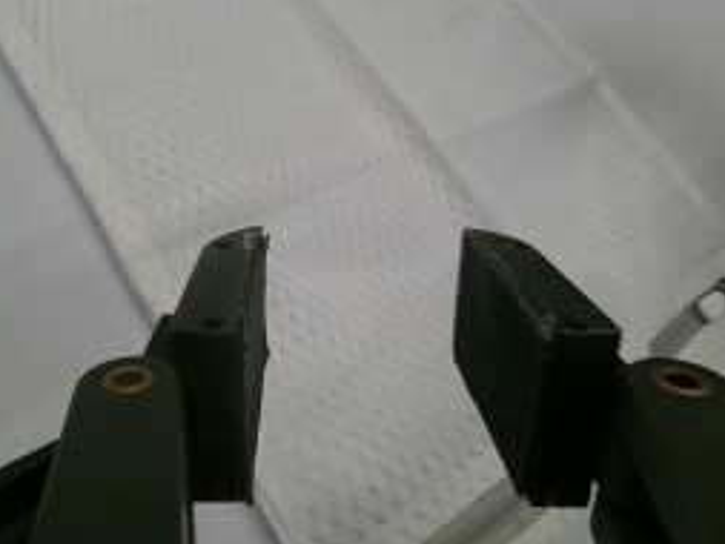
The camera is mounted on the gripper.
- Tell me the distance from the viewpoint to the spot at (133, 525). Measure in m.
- 0.051 metres
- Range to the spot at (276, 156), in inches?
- 9.1 inches
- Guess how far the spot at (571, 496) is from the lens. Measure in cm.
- 8.4 centimetres
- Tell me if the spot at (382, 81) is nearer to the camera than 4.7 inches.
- No
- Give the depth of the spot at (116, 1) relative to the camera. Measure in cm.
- 23.4 centimetres
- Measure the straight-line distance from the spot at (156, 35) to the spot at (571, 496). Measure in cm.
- 22.1 centimetres
